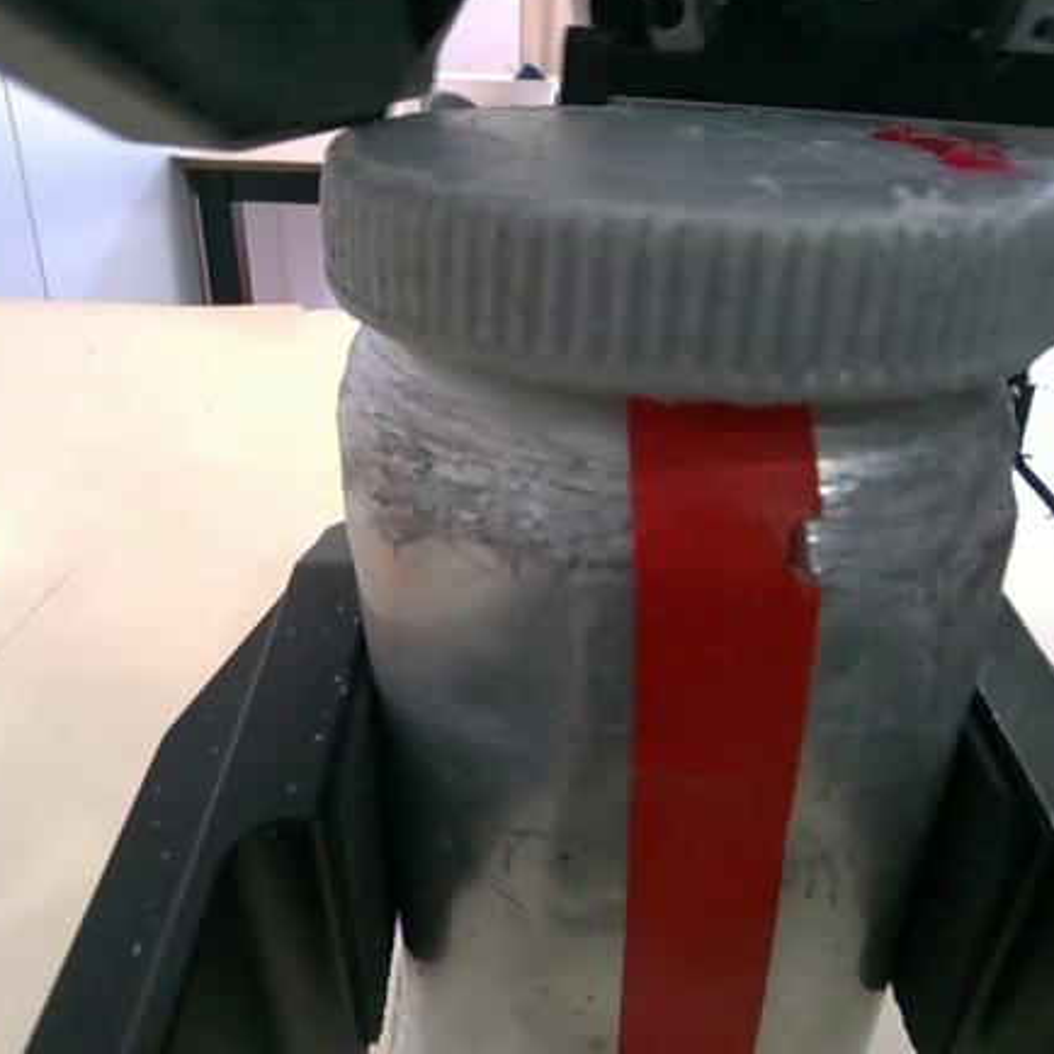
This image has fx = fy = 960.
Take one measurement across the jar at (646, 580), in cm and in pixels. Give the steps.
Real span ≈ 4.2 cm
Opposite edges: (358, 580), (1001, 580)
Span in pixels = 1001 - 358 = 643 px
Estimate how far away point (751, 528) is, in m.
0.053
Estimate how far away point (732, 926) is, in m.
0.061
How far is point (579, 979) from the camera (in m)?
0.064
